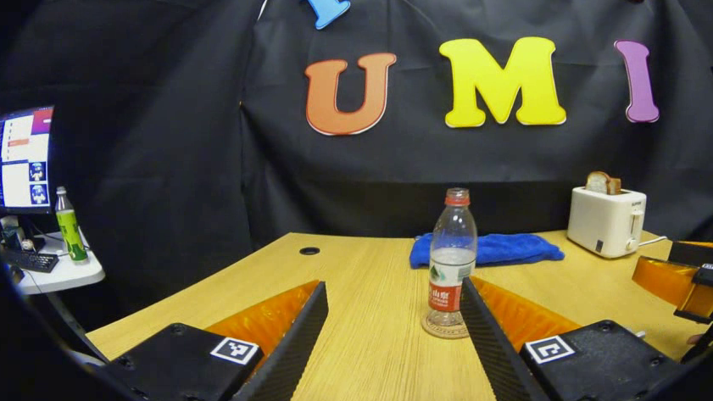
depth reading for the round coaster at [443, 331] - 302 millimeters
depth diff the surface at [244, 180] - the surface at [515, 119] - 236 millimeters
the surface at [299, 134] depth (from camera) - 782 millimeters
